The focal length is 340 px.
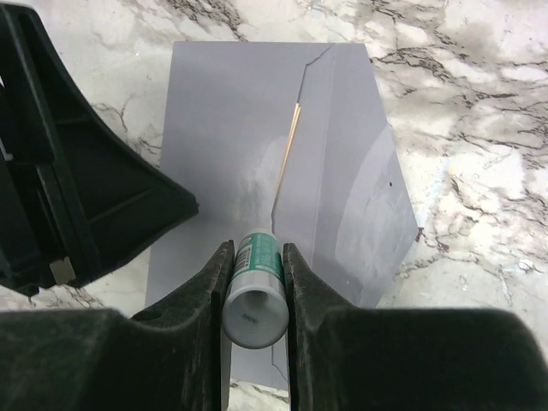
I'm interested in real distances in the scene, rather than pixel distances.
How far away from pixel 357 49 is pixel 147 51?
144 mm

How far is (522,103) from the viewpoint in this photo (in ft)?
0.628

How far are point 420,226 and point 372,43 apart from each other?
11.7 cm

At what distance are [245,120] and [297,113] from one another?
35mm

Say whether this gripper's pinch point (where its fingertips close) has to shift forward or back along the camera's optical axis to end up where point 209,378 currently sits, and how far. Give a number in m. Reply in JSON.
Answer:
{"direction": "back", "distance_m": 0.066}

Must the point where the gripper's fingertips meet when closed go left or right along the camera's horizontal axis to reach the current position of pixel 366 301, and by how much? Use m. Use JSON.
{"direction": "right", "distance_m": 0.060}

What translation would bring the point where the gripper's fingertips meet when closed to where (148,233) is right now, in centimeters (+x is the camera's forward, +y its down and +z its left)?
(1.9, -0.7, 5.8)

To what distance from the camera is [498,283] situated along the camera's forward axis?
193 mm

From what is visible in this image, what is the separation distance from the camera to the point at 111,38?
240 millimetres

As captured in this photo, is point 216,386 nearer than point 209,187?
Yes

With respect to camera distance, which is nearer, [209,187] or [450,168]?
[450,168]

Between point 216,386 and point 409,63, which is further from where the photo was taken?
point 409,63

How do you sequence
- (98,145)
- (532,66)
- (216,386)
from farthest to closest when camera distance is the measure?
(532,66), (98,145), (216,386)

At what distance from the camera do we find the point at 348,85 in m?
0.209

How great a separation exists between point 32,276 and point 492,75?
0.247 m

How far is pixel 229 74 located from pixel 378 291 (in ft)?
0.554

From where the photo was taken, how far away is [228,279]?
0.111 metres

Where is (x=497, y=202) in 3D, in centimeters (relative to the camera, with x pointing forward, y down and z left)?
(19.3, -0.3, -12.8)

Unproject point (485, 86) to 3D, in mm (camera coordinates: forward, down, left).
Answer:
(195, -71, -123)

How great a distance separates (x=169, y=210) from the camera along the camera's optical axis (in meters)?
0.181

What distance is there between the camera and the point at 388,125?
204 millimetres

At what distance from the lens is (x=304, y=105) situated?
0.214m

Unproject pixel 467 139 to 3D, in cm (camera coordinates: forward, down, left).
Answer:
(19.7, -4.0, -11.3)

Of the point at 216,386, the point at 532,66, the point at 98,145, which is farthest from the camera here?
the point at 532,66

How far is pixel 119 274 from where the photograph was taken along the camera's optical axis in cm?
23.7

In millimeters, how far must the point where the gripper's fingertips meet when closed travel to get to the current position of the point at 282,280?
36

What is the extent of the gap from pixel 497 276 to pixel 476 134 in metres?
0.083
